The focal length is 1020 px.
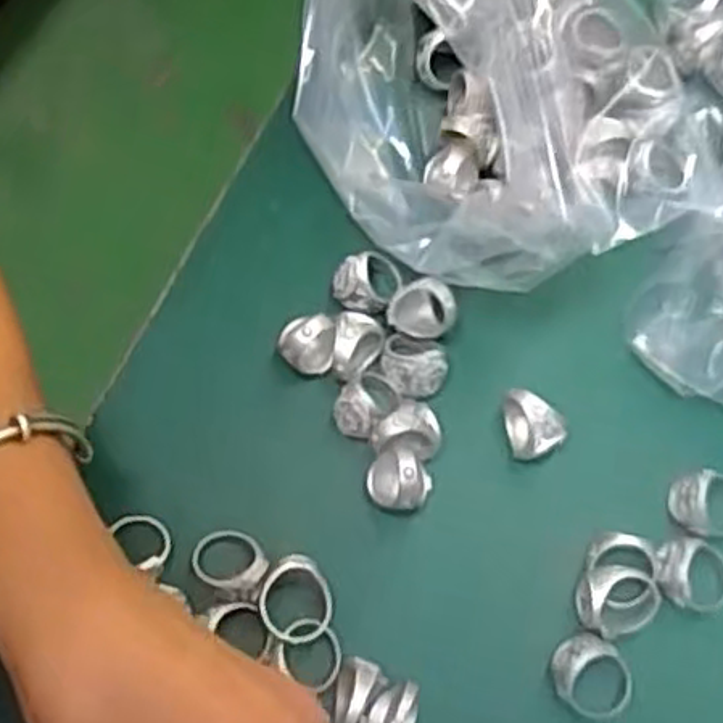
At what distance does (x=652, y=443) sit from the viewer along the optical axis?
1.346ft

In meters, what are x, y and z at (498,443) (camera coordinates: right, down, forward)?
(0.053, 0.032, 0.405)

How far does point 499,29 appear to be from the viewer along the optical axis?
39.9 cm

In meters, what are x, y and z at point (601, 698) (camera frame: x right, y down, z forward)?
(0.084, 0.118, 0.366)

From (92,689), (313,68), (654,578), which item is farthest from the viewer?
(313,68)

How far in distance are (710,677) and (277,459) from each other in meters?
0.176

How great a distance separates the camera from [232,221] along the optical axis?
422mm

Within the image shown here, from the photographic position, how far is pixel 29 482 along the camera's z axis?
0.296m

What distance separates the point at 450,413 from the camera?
0.409 meters

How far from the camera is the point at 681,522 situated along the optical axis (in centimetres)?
39.2

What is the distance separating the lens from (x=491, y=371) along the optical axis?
1.362 feet

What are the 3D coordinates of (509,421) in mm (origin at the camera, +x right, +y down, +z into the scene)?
(58, 23, 404)

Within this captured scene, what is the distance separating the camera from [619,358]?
42.0 cm

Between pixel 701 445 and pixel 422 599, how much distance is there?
0.128 metres

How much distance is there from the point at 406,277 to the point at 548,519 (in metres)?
0.108

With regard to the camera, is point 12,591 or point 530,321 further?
point 530,321

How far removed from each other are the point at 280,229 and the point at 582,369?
0.136m

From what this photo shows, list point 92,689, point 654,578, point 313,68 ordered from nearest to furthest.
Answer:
point 92,689 < point 654,578 < point 313,68

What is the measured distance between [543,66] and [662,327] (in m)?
0.115

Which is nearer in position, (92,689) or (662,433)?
(92,689)

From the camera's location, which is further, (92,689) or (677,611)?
(677,611)

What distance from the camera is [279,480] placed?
0.393 metres

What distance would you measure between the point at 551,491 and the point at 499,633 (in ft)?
0.191
